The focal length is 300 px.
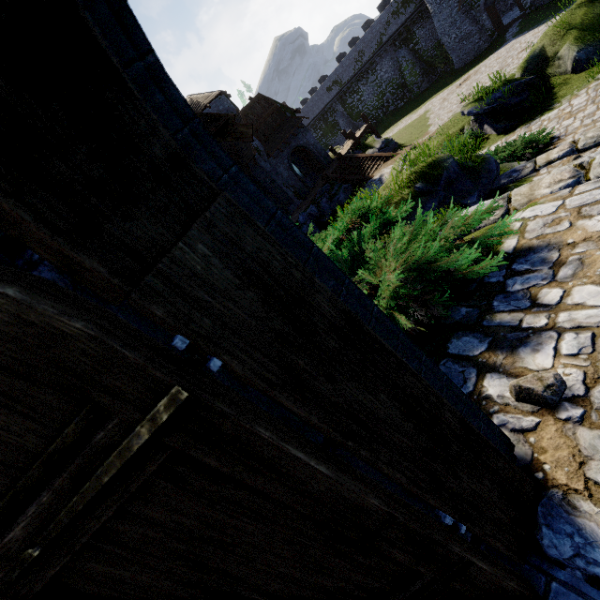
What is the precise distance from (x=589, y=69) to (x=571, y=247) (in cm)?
1434

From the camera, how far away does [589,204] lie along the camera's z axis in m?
2.67

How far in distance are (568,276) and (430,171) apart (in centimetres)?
625

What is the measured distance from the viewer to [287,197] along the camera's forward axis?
29.6 m

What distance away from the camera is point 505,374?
2.02 m

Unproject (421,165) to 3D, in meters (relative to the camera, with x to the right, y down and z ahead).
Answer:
(3.21, -3.56, 7.93)

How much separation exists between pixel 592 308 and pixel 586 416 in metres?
0.85

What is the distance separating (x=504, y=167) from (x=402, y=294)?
997cm

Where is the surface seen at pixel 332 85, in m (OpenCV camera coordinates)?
(5.09, -33.69, 47.19)

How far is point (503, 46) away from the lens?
93.0ft

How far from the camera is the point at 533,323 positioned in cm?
221

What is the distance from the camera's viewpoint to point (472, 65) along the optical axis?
31906mm

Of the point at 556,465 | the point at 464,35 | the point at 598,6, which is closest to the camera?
the point at 556,465

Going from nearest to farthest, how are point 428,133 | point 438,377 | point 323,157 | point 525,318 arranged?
1. point 438,377
2. point 525,318
3. point 428,133
4. point 323,157

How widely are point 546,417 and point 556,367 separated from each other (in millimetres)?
332

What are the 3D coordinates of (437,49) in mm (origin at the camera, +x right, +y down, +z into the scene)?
(17111, -31243, 37375)

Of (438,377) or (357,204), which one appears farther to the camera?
(357,204)

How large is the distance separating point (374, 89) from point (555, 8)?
23391 mm

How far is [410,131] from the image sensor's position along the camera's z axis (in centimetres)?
3195

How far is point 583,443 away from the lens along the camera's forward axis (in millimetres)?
1525

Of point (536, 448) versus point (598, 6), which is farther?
point (598, 6)

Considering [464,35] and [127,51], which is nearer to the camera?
[127,51]

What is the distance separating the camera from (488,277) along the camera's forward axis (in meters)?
2.87
